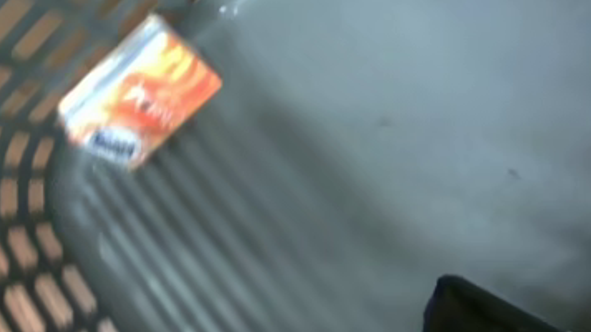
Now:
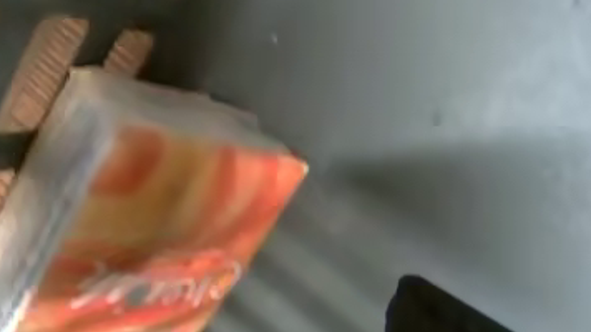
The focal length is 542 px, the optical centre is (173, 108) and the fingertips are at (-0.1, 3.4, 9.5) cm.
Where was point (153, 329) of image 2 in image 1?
[143, 129]
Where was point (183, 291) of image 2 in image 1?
[161, 115]
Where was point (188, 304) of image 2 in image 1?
[160, 124]
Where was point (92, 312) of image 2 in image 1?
[127, 106]
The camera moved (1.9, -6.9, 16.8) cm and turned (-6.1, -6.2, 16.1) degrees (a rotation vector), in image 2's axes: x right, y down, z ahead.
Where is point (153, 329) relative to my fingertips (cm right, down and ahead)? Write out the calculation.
Match in image 1: (143, 129)
Lens distortion: small
Without the rotation = (143, 129) rotated by (6.1, 6.2, -16.1) degrees = (200, 71)
Disparity in y = 71 - 329 = -258 px
Pixels from centre = 71 - 108 = -37 px
Depth = (focal length * move down - pixels from centre * move ahead) / disparity = (542 * (-6.9) - (-37) * 16.8) / (-258) = (-3739.8 - (-621.6)) / (-258) = -3118.2 / (-258) = 12.1 cm
Right of the camera = (x - centre x) * depth / focal length = (153 - 173) * 12.1 / 542 = -0.4 cm
Down from the camera = (y - centre y) * depth / focal length = (329 - 108) * 12.1 / 542 = 4.9 cm
Offset = (right, down, depth) - fingertips = (-0.4, 4.9, 12.1) - (-0.1, 3.4, 9.5) = (-0.3, 1.5, 2.6) cm
Would closing now pinch that exact spot? no
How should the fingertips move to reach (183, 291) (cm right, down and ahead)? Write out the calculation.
Match in image 1: (161, 115)
Lens distortion: small
Without the rotation = (161, 115) rotated by (6.1, 6.2, -16.1) degrees = (213, 53)
Disparity in y = 53 - 291 = -238 px
Pixels from centre = 53 - 108 = -55 px
Depth = (focal length * move down - pixels from centre * move ahead) / disparity = (542 * (-6.9) - (-55) * 16.8) / (-238) = (-3739.8 - (-924)) / (-238) = -2815.8 / (-238) = 11.8 cm
Right of the camera = (x - centre x) * depth / focal length = (183 - 173) * 11.8 / 542 = 0.2 cm
Down from the camera = (y - centre y) * depth / focal length = (291 - 108) * 11.8 / 542 = 4.0 cm
Offset = (right, down, depth) - fingertips = (0.2, 4.0, 11.8) - (-0.1, 3.4, 9.5) = (0.3, 0.6, 2.3) cm
Would closing now pinch that exact spot? no
